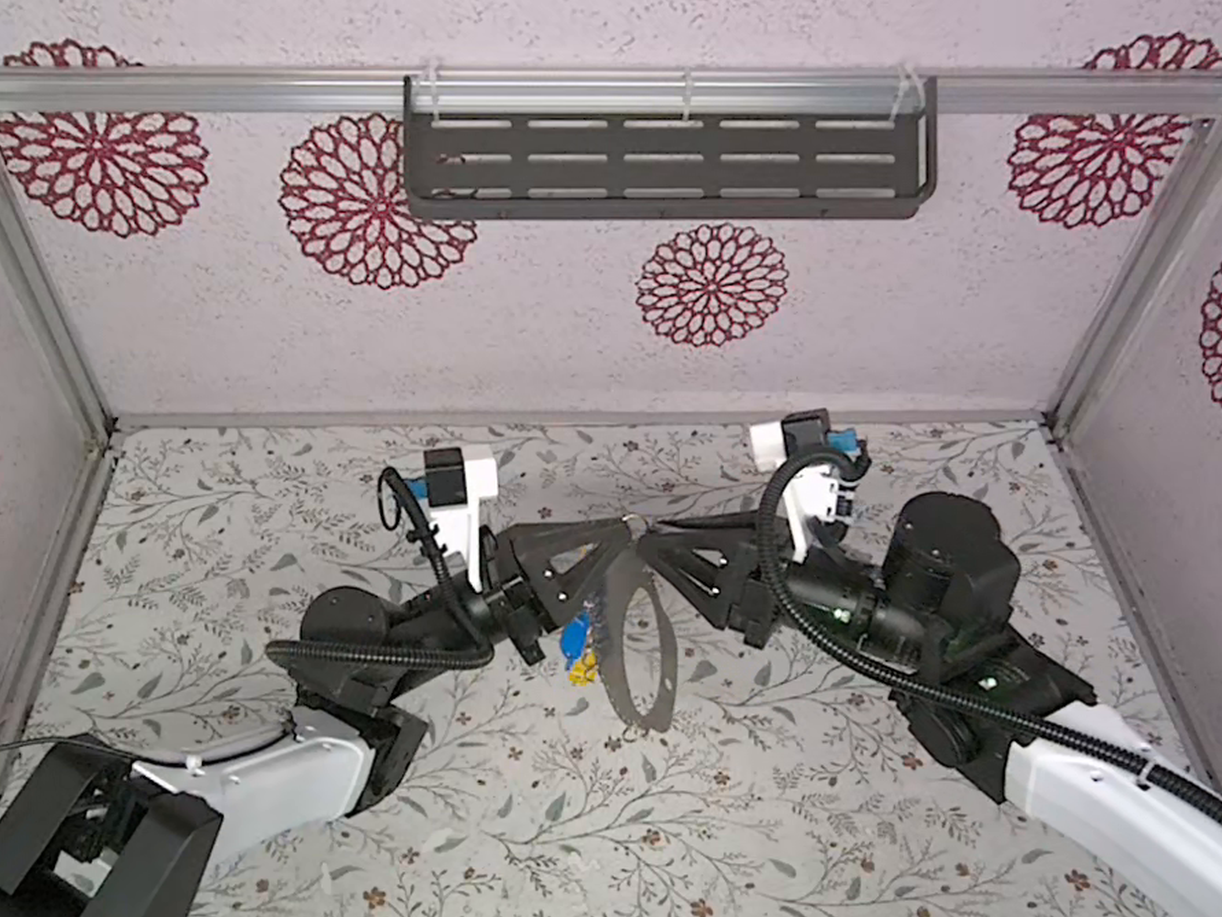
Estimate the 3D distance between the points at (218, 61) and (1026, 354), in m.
0.949
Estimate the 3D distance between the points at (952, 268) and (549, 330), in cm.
45.3
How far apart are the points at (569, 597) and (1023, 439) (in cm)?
78.2
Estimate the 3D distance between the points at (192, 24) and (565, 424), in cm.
58.5
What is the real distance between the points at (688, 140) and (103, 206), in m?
0.599
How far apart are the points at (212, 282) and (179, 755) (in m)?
0.733
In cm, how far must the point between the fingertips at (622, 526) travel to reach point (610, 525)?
1.1
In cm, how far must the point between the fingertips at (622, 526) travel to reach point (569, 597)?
6.1
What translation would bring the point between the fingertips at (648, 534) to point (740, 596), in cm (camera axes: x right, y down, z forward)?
5.3, 3.8, -5.7
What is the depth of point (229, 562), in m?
1.112
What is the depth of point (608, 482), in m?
1.181
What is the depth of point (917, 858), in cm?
89.8
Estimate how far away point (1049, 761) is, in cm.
54.0
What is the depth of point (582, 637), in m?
0.802
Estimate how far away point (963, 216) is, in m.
1.082
